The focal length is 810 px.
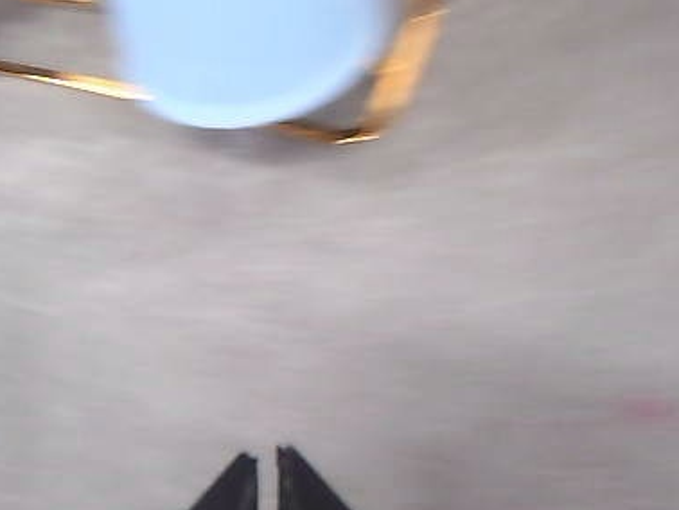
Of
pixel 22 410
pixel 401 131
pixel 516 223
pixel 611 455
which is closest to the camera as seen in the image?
pixel 611 455

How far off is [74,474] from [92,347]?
0.136ft

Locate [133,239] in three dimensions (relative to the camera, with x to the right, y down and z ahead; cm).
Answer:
(-7.0, -0.5, 27.3)

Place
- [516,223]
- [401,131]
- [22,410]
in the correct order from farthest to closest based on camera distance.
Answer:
1. [401,131]
2. [516,223]
3. [22,410]

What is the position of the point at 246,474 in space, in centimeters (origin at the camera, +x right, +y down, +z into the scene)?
(-1.3, 3.1, 11.4)

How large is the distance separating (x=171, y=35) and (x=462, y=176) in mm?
107

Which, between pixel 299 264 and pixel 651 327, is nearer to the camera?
pixel 651 327

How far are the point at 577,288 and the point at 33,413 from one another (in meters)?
0.168

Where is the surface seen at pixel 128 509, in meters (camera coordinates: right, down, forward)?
(-0.059, 0.071, 0.220)

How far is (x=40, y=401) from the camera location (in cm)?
24.1

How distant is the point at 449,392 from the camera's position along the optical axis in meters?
0.233

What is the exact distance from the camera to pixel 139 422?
23.5cm

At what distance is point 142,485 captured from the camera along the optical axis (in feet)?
0.734

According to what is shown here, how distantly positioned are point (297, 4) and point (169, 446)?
131 mm

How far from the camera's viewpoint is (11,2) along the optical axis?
352 mm

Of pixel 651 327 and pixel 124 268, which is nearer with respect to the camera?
pixel 651 327

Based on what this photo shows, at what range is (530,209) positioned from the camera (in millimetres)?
266

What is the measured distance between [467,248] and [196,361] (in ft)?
0.301

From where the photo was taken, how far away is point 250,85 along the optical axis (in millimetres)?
235

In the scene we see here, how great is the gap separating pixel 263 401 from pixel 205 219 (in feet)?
0.236

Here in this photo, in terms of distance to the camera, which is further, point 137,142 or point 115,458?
point 137,142

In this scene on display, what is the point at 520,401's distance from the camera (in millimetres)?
230

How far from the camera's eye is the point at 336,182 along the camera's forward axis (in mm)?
279
